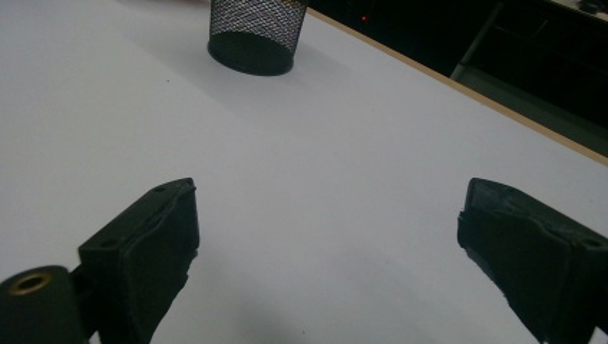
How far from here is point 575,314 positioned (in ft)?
0.200

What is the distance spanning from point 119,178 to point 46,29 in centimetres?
18.2

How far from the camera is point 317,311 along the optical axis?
13.5 centimetres

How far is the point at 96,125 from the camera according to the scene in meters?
0.184

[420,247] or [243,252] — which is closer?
[243,252]

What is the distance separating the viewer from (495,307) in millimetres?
161

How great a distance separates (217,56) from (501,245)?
26.7 cm

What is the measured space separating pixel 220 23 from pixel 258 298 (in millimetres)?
230

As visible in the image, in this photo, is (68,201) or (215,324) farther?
(68,201)

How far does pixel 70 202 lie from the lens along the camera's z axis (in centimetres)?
14.3

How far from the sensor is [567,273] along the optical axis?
0.062 meters

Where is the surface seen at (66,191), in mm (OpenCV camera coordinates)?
(-113, 9, 147)

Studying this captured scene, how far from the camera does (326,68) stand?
331 mm

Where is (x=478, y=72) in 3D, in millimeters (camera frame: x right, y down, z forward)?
(842, -480, 1491)

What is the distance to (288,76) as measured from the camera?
0.961 ft

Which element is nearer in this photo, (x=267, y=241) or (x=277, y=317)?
(x=277, y=317)

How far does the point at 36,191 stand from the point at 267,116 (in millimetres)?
142
